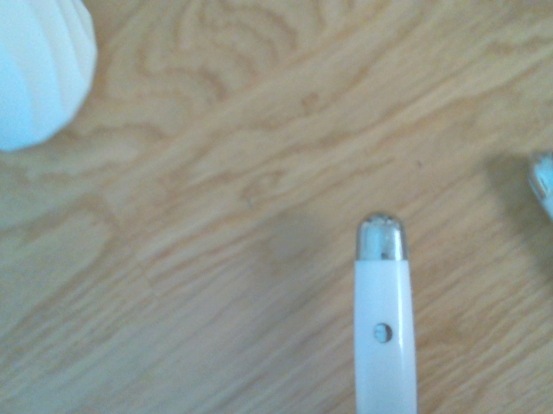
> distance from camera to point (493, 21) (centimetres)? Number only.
17.6
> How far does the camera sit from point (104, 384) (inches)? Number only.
7.1
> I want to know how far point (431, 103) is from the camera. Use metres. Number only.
0.175
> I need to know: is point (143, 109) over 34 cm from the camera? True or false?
false
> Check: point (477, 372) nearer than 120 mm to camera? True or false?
false
